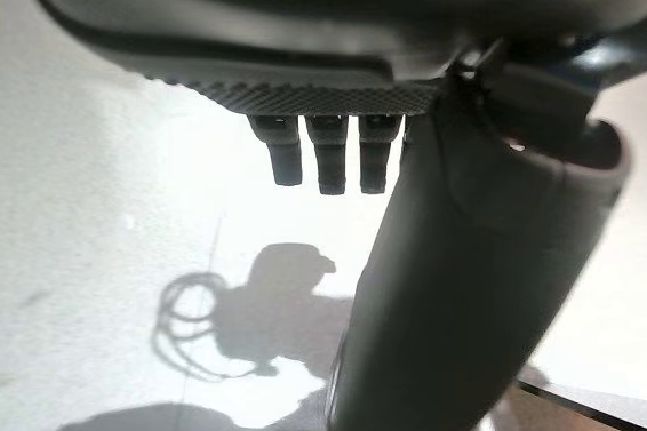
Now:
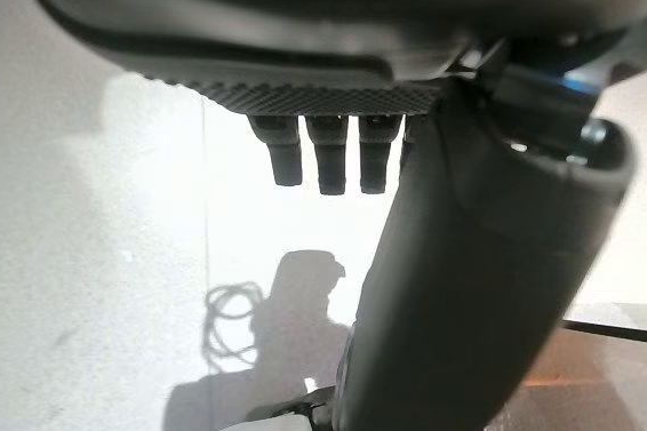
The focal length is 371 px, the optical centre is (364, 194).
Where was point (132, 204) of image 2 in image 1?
[149, 166]
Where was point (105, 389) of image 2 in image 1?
[66, 368]
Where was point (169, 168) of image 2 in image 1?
[198, 138]
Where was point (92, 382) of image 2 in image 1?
[53, 356]
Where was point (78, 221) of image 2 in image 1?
[87, 171]
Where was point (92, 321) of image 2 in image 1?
[71, 286]
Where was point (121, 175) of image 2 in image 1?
[146, 133]
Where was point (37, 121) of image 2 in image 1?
[73, 58]
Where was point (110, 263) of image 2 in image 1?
[109, 225]
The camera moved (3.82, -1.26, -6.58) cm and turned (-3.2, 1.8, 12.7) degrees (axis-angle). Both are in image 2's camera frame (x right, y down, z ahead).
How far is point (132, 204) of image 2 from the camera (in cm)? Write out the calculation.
In image 1: (149, 166)
Lens distortion: small
Without the rotation = (149, 166) rotated by (3.2, -1.8, -12.7) degrees = (129, 195)
Parallax in y = 195 − 204 = -9 px, too small to triangulate
Depth by eye ≈ 55.2 cm
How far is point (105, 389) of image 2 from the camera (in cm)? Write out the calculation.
In image 1: (66, 368)
Lens distortion: small
Without the rotation = (66, 368) rotated by (3.2, -1.8, -12.7) degrees = (99, 409)
Parallax in y = 409 − 389 = 20 px
Pixels from centre = 409 − 194 = 215 px
Depth = (focal length × move down − pixels from centre × move ahead) ÷ parallax = (371 × (-1.26) − 215 × (-6.58)) ÷ 20 = (-467.46 − (-1414.7)) ÷ 20 = 947.24 ÷ 20 = 47.4 cm
